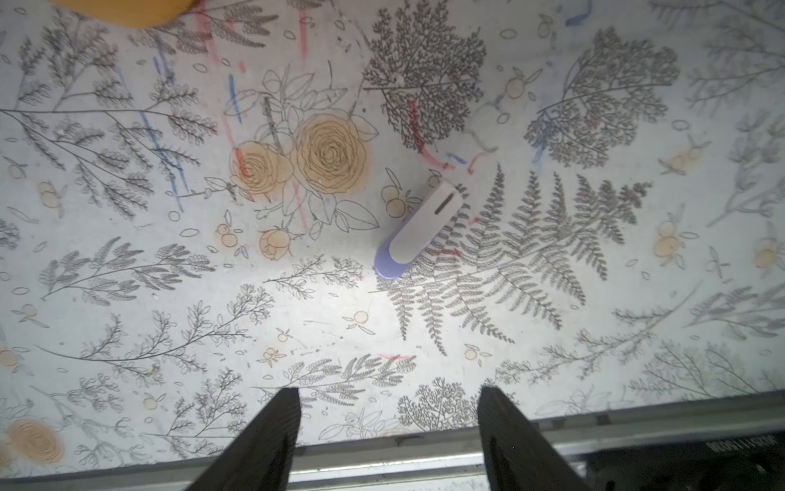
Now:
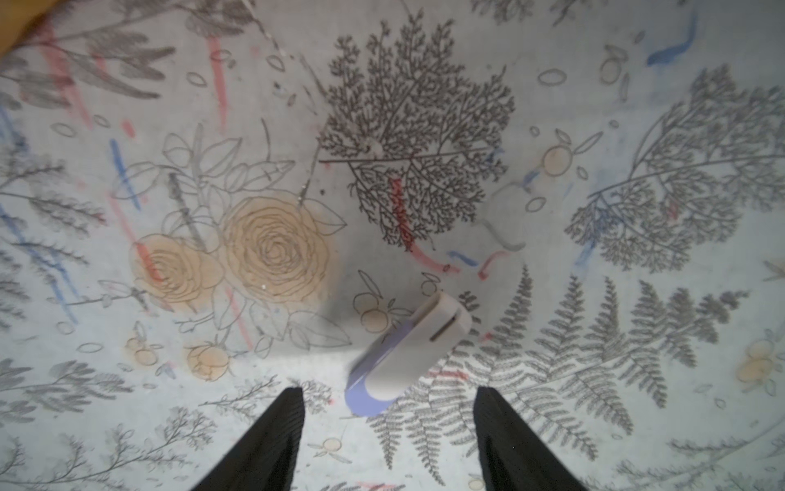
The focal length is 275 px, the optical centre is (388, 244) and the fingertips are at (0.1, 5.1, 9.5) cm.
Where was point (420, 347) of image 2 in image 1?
[428, 218]
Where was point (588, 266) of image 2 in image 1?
[541, 163]
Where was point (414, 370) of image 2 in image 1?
[424, 237]
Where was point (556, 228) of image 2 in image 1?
[518, 135]
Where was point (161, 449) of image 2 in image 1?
[229, 324]
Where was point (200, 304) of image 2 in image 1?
[274, 195]
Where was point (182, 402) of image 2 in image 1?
[251, 280]
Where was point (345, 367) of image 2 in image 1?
[373, 246]
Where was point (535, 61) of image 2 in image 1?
[497, 23]
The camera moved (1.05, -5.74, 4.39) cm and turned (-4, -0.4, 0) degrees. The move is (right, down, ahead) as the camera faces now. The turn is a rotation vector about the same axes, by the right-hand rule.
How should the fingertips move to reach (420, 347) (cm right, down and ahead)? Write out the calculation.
Same point in image 1: (428, 218)
Lens distortion: small
Corrected for the turn = (428, 218) rotated by (4, 0.4, 0) degrees = (430, 198)
Shift in y = 198 − 347 = -149 px
Pixels from centre = 198 − 244 = -46 px
Depth = (focal length × move down − pixels from centre × move ahead) ÷ shift = (275 × (-5.74) − (-46) × 4.39) ÷ (-149) = (-1578.5 − (-201.94)) ÷ (-149) = -1376.56 ÷ (-149) = 9.2 cm
Right of the camera ≈ 1.1 cm
Down from the camera ≈ 3.2 cm
From the fingertips = (right, down, depth) − fingertips = (1.1, 3.2, 9.2) − (0.1, 5.1, 9.5) = (1.0, -1.9, -0.3) cm
Would the fingertips close on that exact spot? maybe
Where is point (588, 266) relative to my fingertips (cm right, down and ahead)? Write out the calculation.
Same point in image 1: (541, 163)
Lens distortion: small, but non-square pixels can throw off triangulation
Depth ≈ 9.9 cm
Right of the camera = (x − centre x) × depth ÷ focal length = (588 − 388) × 9.9 ÷ 275 = 7.2 cm
Down from the camera = (y − centre y) × depth ÷ focal length = (266 − 244) × 9.9 ÷ 275 = 0.8 cm
From the fingertips = (right, down, depth) − fingertips = (7.2, 0.8, 9.9) − (0.1, 5.1, 9.5) = (7.1, -4.3, 0.4) cm
Would the fingertips close on that exact spot? no
